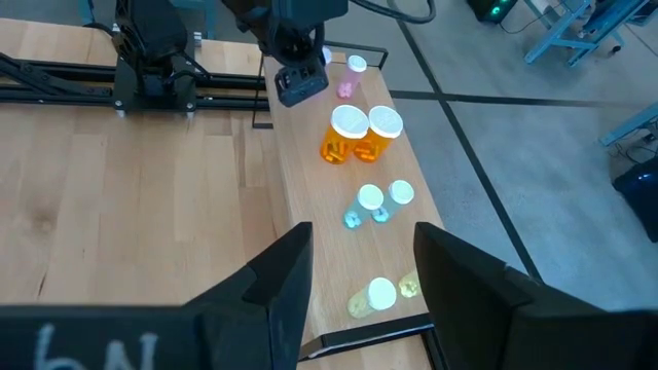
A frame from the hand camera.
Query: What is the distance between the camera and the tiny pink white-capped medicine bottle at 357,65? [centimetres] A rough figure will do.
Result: 46 centimetres
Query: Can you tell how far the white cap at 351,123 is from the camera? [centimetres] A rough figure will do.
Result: 39 centimetres
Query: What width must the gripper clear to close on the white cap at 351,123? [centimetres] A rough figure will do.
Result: 5 centimetres
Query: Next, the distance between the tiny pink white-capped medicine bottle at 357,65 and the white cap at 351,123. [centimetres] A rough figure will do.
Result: 12 centimetres
